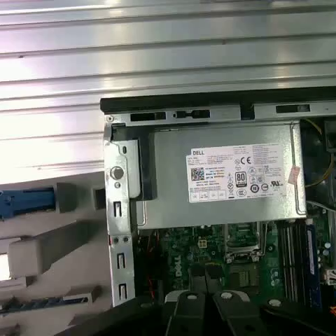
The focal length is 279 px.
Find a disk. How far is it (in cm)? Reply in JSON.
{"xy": [10, 205], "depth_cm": 24.7}
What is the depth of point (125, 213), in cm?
20.5
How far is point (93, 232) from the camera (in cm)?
36.8
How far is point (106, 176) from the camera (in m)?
0.205
